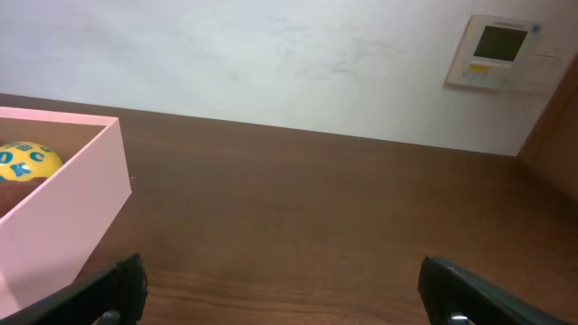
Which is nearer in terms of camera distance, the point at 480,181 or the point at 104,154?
the point at 104,154

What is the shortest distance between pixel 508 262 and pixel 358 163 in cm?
25.0

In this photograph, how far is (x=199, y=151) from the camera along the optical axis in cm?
48.5

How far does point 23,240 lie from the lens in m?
0.193

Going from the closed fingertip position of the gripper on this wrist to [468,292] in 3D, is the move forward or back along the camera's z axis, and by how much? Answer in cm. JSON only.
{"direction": "back", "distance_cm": 2.3}

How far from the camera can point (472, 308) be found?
7.1 centimetres

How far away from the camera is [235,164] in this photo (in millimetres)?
463

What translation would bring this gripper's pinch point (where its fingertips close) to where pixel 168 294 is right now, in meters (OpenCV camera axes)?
(-0.105, 0.084, 0.164)

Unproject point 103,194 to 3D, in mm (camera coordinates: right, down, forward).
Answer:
(-188, 34, 300)

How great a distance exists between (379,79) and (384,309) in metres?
0.432

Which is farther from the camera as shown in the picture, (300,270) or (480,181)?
(480,181)

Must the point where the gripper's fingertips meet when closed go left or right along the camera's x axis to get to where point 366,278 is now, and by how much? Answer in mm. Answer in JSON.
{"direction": "right", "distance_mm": 84}

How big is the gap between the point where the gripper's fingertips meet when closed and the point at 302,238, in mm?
255

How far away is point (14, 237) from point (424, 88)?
2.050 ft

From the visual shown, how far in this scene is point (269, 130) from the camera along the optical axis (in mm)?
597

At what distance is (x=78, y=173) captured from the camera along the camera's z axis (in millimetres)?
250

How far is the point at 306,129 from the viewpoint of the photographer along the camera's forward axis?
0.628 meters

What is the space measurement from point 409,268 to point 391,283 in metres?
0.036

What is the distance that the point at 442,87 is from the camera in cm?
57.4

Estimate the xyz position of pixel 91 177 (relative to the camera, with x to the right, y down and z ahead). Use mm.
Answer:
(-182, 15, 272)

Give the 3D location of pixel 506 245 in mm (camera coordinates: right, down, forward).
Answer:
(290, 111, 383)

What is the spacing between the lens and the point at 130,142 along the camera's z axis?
0.481 m

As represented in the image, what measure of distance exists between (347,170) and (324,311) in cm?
27.1

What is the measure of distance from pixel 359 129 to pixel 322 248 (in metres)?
0.357

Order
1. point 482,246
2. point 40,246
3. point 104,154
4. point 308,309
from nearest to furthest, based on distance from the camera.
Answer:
point 40,246
point 308,309
point 104,154
point 482,246

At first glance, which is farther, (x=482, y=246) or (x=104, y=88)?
(x=104, y=88)

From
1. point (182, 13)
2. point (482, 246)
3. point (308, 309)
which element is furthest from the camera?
point (182, 13)
